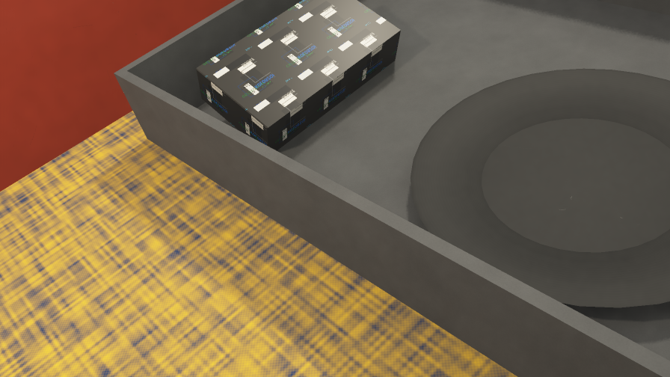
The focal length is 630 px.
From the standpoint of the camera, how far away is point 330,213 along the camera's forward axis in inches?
15.87

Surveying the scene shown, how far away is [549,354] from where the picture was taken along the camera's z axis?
1.039ft

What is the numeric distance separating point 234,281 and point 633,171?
0.961 ft

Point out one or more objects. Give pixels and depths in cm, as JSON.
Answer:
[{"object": "box", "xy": [297, 67], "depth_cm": 54.7}, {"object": "plate", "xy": [557, 183], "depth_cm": 44.7}]

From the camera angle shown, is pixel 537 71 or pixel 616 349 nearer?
pixel 616 349

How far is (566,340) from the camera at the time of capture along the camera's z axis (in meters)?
0.298

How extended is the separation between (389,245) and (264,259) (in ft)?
0.405

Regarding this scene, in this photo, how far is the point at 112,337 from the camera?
43.4cm

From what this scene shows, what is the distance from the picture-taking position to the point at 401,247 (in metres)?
0.361

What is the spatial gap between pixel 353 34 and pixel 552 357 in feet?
1.162

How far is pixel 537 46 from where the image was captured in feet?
1.913

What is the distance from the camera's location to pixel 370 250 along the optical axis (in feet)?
1.294

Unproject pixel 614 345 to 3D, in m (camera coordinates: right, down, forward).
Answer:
(0.123, 0.069, 0.277)

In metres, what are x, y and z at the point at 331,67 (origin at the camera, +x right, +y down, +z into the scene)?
(-0.003, -0.106, 0.549)

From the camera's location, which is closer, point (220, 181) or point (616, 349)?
point (616, 349)

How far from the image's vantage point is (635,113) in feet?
1.569

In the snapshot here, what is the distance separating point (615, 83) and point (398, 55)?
20.5cm

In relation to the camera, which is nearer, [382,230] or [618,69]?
[382,230]
